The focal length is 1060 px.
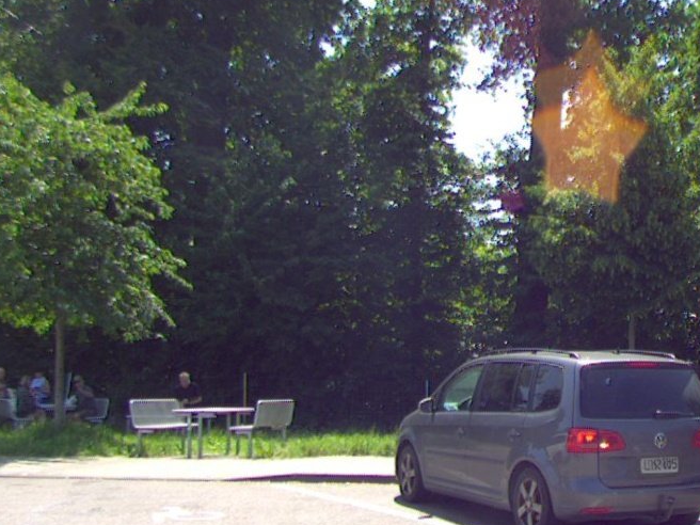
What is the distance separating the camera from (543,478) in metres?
8.78

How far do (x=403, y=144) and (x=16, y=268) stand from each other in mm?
10077

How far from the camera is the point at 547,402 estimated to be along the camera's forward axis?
29.7ft

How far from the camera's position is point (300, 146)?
3130 cm

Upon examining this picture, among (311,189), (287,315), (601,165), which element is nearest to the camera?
(601,165)

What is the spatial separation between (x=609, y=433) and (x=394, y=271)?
19.5 metres

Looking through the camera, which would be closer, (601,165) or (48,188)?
(601,165)

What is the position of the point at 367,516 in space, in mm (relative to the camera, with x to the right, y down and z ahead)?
(174, 2345, 10076)

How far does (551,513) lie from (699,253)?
9.68 metres

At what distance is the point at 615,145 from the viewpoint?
1859 cm

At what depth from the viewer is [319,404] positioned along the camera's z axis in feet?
94.0

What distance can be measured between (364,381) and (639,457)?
2144cm

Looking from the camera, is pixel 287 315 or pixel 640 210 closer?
pixel 640 210

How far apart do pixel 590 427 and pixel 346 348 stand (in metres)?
20.8

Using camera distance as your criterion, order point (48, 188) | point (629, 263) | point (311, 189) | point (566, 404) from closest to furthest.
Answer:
point (566, 404) < point (629, 263) < point (48, 188) < point (311, 189)

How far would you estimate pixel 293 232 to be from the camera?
29929 millimetres

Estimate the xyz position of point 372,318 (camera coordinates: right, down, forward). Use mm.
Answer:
(646, 1449, 28901)

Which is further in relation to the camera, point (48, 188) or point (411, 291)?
point (411, 291)

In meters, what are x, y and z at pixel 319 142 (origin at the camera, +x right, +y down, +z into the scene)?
(-0.77, -3.30, 31.41)

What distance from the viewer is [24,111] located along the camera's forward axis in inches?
744

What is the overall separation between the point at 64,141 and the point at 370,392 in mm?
13808

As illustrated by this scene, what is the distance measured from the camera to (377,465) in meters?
13.8

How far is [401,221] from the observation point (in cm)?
2827
